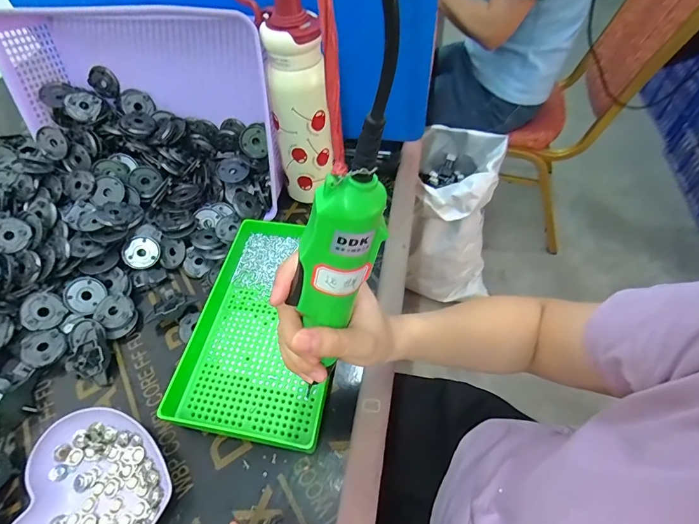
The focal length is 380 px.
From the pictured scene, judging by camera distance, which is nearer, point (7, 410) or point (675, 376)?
point (675, 376)

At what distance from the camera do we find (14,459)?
365 millimetres

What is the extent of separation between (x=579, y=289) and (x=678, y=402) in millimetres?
1072

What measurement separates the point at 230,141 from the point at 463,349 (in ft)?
1.341

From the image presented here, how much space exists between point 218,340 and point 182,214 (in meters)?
0.182

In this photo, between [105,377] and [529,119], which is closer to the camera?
[105,377]

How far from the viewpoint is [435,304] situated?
3.896 ft

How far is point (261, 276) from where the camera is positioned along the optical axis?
0.461 m

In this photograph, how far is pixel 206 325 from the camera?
42.7cm

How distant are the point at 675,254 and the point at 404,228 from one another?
1156 millimetres

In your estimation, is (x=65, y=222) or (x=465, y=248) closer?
(x=65, y=222)

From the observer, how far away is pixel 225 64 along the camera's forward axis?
47.2 centimetres

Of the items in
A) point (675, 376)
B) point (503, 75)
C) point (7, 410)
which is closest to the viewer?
point (675, 376)

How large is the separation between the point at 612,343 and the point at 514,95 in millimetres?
829

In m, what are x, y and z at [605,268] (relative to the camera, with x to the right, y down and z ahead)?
(0.785, 0.018, 1.214)

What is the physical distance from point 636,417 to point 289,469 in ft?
0.917

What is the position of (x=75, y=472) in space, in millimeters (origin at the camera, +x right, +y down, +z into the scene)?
(-254, 195, 351)

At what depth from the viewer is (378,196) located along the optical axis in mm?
195

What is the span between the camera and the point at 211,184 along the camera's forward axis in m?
0.516

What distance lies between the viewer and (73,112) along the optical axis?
47.2cm

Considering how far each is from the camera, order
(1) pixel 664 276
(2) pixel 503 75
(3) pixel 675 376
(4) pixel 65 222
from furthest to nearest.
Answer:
1. (1) pixel 664 276
2. (2) pixel 503 75
3. (4) pixel 65 222
4. (3) pixel 675 376

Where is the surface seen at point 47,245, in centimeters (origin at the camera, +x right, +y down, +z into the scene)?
(-35.0, -1.9, 42.8)

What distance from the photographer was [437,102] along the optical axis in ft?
3.322
